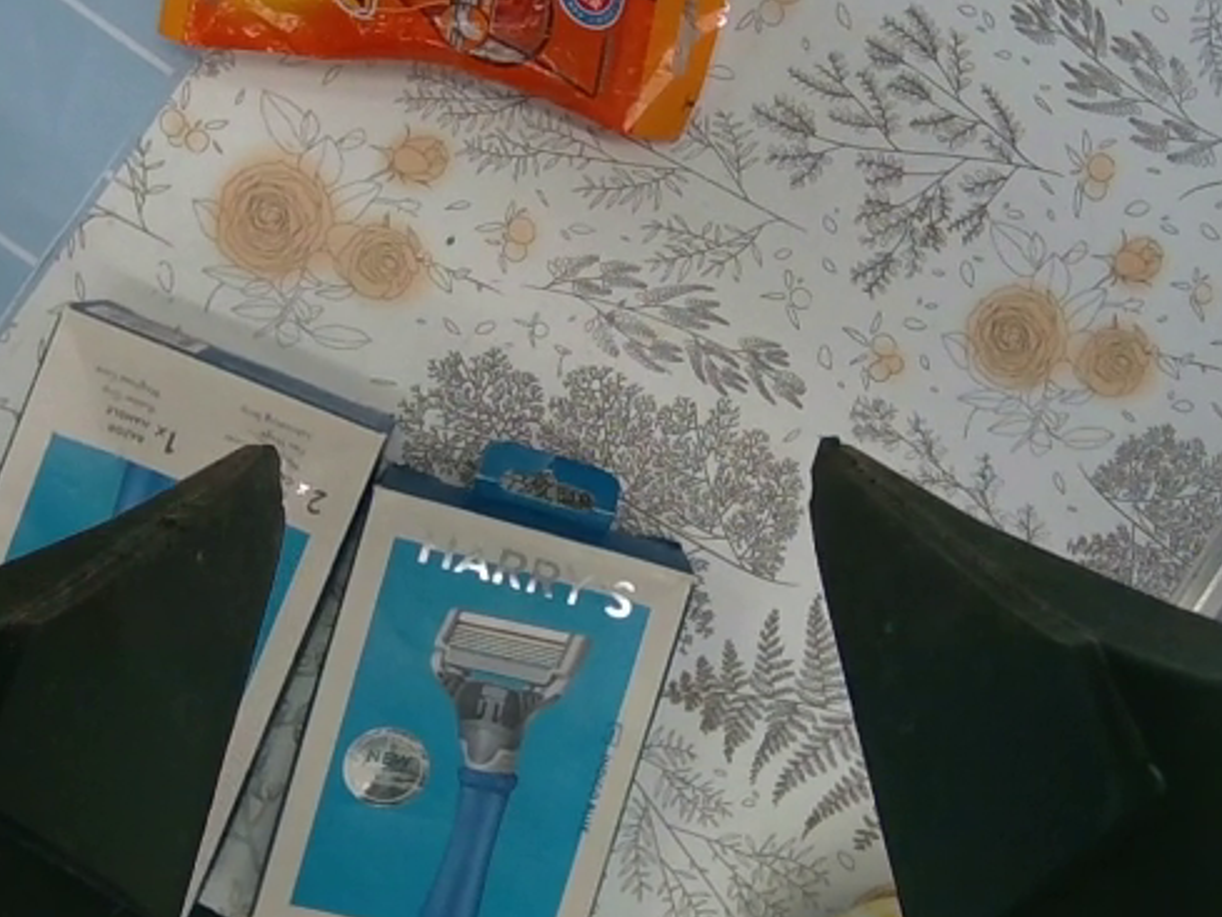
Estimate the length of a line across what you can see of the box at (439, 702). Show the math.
True size ≈ 11.0 cm
Endpoints: (323, 669), (635, 759)
Size in pixels = √((635 - 323)² + (759 - 669)²) = 325 px
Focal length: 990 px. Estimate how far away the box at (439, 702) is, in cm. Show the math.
Distance = focal length × true size / size in pixels = 990 × 11.0 / 325 = 33.5 cm
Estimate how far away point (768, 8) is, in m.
0.357
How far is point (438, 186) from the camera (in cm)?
35.4
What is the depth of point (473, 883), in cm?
33.6
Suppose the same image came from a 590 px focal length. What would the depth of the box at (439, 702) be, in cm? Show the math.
Distance = focal length × true size / size in pixels = 590 × 11.0 / 325 = 20.0 cm
